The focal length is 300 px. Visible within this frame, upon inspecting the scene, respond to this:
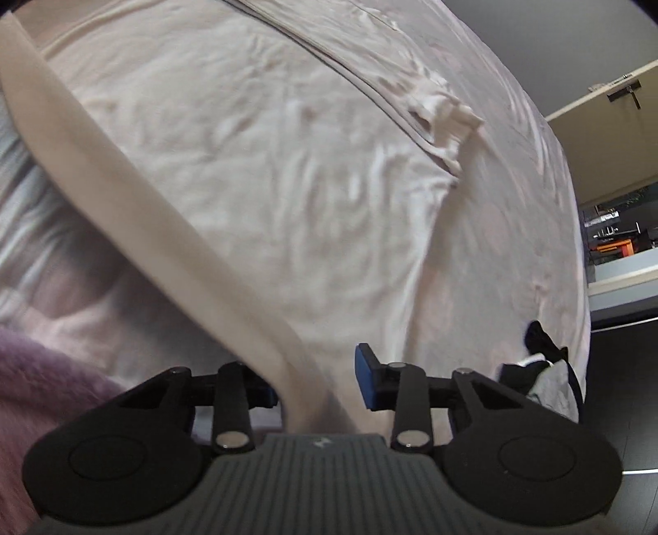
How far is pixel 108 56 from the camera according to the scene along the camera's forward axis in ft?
0.540

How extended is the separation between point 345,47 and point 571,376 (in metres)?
0.510

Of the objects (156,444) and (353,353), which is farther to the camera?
(353,353)

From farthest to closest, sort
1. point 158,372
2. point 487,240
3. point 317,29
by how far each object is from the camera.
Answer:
point 487,240
point 317,29
point 158,372

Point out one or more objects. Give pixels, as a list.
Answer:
- door [609, 135]

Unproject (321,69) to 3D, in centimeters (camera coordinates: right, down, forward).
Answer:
(-0.2, -21.9, 27.3)

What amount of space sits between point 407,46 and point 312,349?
479 mm

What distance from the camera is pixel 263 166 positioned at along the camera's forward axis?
0.217 meters

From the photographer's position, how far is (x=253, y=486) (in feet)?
0.141

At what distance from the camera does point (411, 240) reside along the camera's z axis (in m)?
0.274

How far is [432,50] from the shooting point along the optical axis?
43.1 centimetres

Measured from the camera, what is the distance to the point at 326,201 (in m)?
0.237

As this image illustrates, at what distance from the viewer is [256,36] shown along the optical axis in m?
0.242

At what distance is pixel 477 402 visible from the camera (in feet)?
0.221

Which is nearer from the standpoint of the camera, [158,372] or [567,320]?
[158,372]

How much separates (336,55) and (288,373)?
1.073ft

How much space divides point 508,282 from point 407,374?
0.341 metres

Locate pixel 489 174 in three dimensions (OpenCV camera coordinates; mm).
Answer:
(241, -150, 387)
